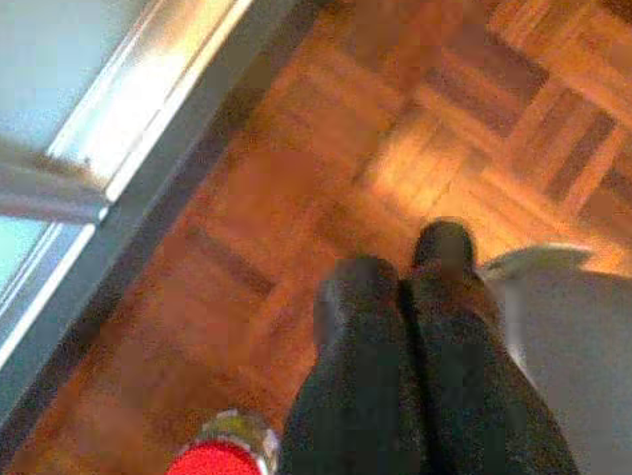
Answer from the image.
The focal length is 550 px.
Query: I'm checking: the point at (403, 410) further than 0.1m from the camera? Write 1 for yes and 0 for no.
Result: 0
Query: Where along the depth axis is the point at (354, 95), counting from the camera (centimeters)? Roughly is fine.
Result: about 62cm
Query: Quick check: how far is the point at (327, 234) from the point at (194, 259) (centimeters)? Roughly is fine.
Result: about 15cm
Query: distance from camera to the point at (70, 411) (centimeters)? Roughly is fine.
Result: about 65cm
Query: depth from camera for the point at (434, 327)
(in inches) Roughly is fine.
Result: about 3in
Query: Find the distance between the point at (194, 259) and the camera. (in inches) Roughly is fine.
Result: about 25in
